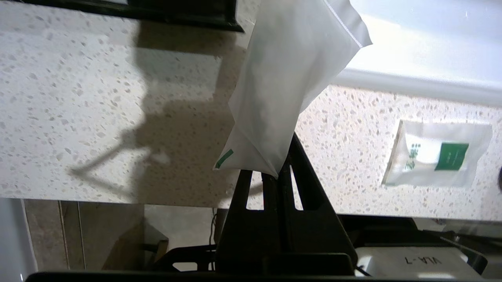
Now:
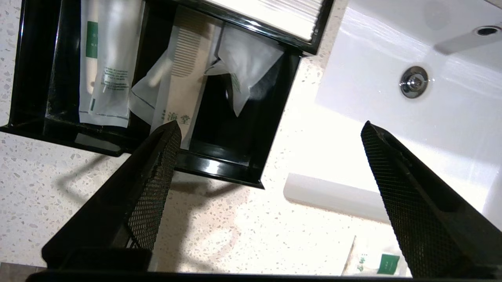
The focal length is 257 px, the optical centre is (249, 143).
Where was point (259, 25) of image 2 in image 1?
out of view
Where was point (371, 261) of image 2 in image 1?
[427, 153]
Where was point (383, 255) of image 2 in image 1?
[444, 144]
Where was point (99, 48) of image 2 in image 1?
out of view
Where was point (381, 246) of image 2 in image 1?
[440, 133]
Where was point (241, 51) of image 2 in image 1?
out of view
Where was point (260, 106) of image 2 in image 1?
out of view
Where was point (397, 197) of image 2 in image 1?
on the gripper
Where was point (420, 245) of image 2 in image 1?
on the gripper
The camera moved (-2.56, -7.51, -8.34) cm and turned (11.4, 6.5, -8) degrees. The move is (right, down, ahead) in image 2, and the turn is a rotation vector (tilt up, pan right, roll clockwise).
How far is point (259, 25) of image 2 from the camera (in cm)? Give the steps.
Same point in image 1: out of view, so can't triangulate
Estimated depth ≈ 19.5 cm
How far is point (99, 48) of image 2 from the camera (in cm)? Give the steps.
Same point in image 1: out of view, so can't triangulate
Estimated depth ≈ 20.7 cm
